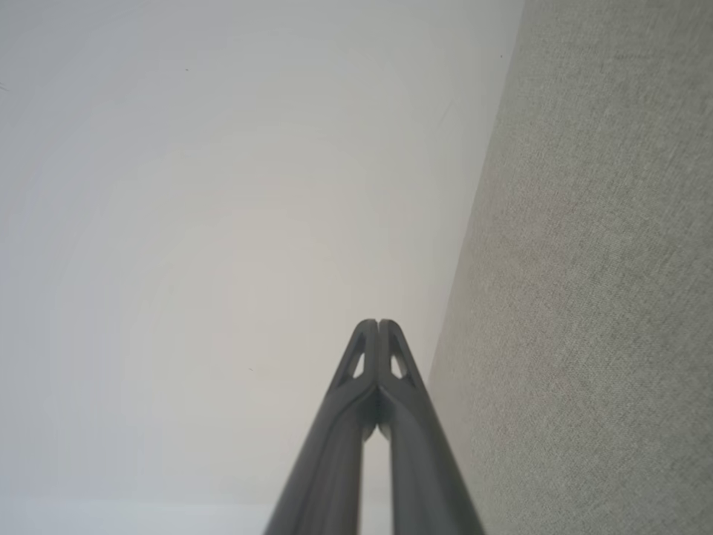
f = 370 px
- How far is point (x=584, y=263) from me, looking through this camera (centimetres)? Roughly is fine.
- About 17 cm.
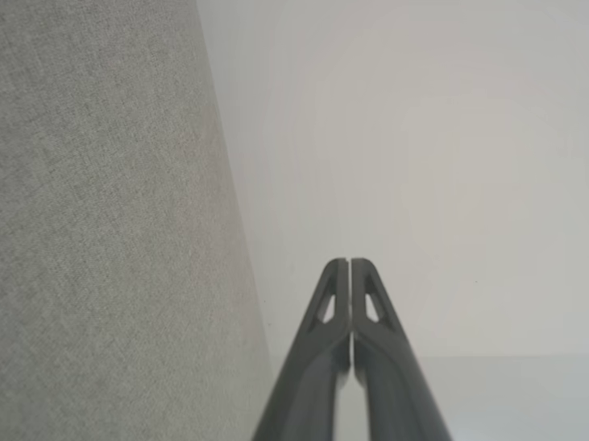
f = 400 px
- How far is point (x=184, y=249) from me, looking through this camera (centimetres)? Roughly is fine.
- About 30 cm.
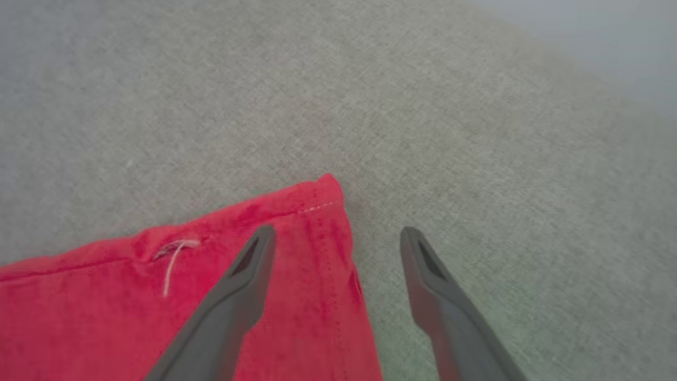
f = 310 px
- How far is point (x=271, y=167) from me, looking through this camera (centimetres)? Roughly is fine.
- About 15 cm.
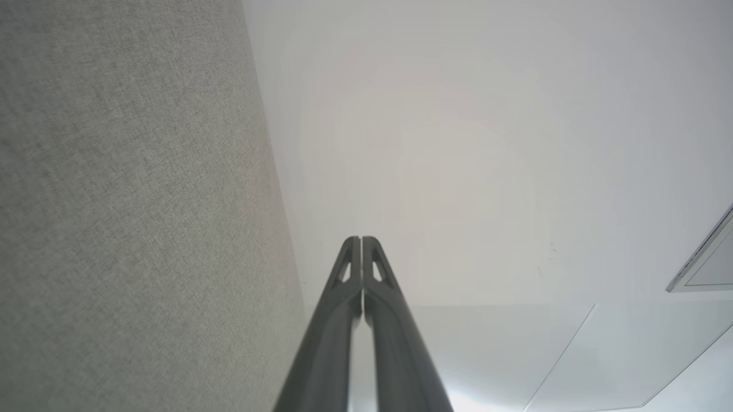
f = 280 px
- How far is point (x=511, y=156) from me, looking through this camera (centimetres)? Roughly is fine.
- About 46 cm.
